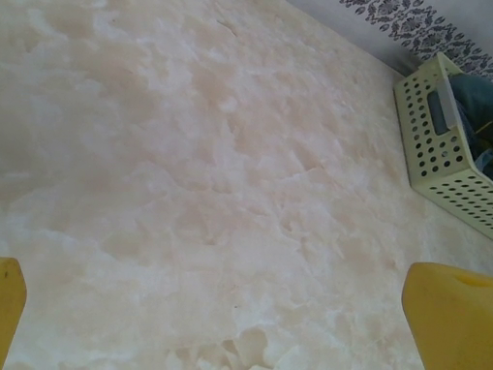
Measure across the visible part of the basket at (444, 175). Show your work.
Actual size ≈ 26.2 cm
Edge pixels: (410, 74), (487, 235)
Apparent size = √((487 - 410)² + (235 - 74)²) = 178 px
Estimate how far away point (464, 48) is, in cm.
62.9
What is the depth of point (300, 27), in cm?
51.5
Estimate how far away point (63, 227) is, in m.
0.23
